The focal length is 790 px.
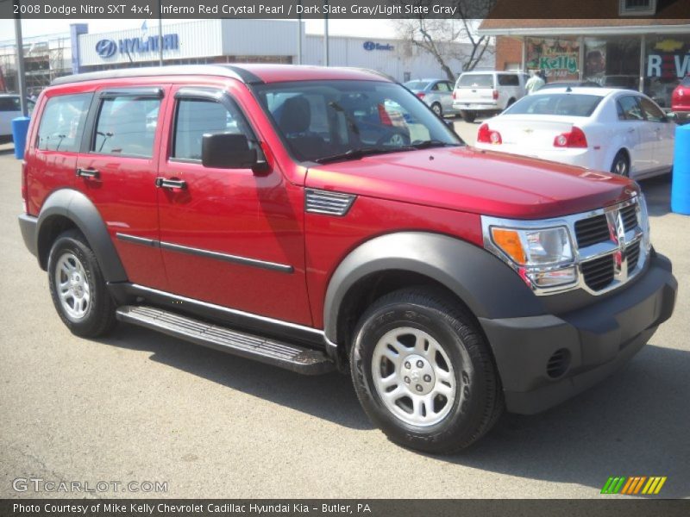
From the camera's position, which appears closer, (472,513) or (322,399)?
(472,513)

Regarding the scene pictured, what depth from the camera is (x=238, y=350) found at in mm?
4570

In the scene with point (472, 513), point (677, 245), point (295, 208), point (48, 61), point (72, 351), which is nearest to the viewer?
point (472, 513)

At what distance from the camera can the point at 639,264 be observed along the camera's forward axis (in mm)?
4363

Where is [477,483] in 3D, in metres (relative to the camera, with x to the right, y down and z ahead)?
(0.62, 1.06, 3.71)

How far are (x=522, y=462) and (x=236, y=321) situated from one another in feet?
6.21

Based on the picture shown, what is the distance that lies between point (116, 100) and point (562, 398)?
3.69m

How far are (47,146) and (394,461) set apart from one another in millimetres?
3847

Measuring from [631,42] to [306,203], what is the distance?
2843 centimetres

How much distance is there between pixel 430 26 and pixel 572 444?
155ft

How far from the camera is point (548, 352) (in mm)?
3582

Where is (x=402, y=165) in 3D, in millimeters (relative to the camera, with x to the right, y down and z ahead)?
(317, -513, 4348)

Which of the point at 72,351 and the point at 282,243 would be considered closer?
the point at 282,243

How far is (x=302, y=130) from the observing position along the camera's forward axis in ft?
15.3

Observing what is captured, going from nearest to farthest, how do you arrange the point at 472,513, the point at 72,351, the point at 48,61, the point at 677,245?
the point at 472,513
the point at 72,351
the point at 677,245
the point at 48,61

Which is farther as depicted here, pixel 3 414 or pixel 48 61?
pixel 48 61

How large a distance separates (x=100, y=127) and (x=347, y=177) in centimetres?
237

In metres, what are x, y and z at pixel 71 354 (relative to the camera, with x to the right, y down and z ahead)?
(-1.98, 0.70, 5.70)

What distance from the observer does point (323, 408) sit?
4.66 meters

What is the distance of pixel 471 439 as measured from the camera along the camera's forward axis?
3834 mm

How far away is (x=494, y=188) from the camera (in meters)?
3.86

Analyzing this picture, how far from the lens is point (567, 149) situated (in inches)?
405

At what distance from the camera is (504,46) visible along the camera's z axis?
36.8 metres
